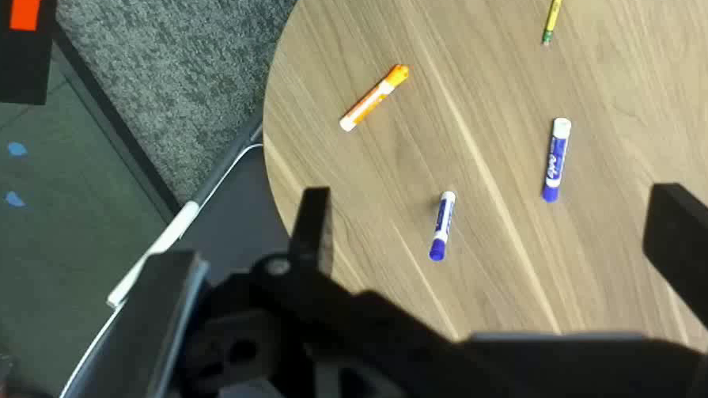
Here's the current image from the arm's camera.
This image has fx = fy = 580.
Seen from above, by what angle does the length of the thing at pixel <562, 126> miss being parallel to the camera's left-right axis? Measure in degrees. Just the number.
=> 87
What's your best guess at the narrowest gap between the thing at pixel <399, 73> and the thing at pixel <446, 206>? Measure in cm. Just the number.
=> 15.0
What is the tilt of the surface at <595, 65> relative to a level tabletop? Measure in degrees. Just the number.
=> 0
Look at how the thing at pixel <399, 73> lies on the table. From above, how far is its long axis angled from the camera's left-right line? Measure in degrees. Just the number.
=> 52
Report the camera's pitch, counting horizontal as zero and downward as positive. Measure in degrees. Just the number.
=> 48
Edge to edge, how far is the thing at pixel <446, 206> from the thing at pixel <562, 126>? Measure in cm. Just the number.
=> 11.1
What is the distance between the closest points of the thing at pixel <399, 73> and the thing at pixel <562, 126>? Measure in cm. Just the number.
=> 18.6
